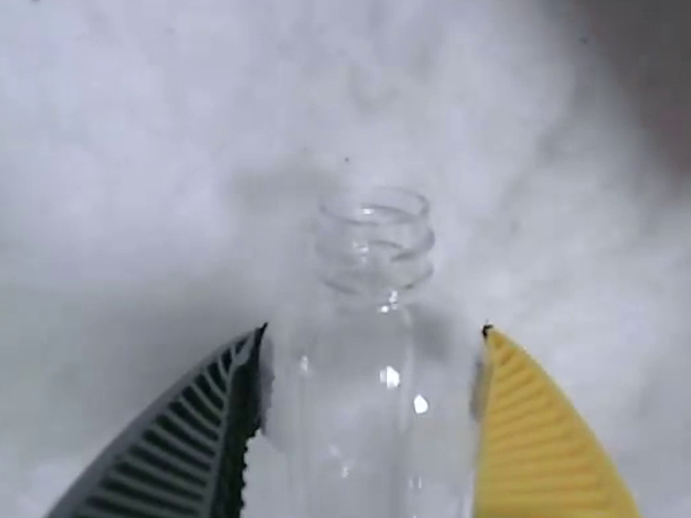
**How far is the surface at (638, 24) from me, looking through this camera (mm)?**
108 millimetres

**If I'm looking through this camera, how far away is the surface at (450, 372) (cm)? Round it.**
13 centimetres

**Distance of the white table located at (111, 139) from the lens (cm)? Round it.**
12 centimetres

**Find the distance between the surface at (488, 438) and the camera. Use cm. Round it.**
10 centimetres

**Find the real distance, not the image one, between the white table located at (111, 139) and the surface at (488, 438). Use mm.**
88 millimetres

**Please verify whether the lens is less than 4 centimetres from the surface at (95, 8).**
no

